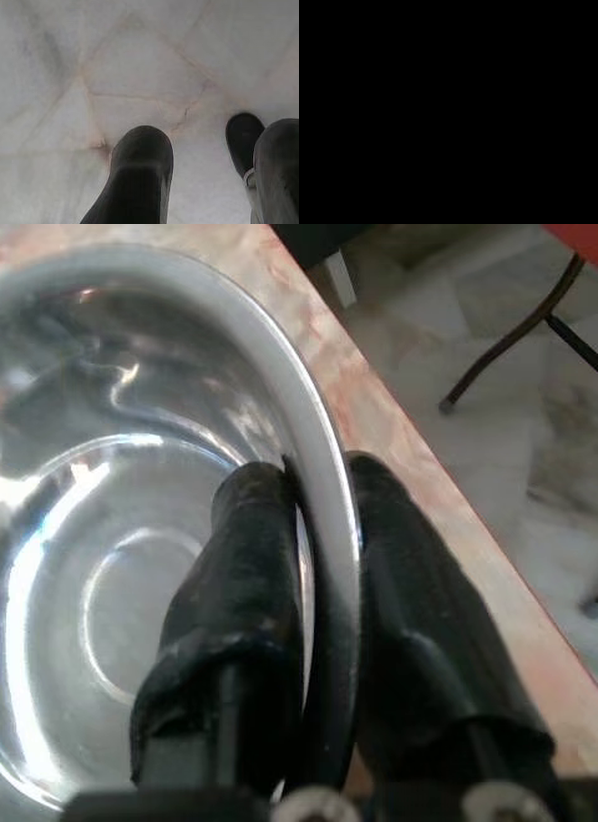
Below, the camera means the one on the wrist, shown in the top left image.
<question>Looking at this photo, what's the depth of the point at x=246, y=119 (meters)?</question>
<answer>0.560 meters</answer>
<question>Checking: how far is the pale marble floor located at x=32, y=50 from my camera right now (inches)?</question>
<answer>24.5 inches</answer>
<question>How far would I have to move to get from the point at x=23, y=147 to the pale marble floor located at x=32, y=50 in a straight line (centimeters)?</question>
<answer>16.4 centimeters</answer>
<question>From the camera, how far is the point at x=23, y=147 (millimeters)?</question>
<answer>644 millimeters</answer>
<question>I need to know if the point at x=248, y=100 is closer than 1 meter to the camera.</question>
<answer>yep</answer>
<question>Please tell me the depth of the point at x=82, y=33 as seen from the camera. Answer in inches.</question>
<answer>23.8 inches</answer>
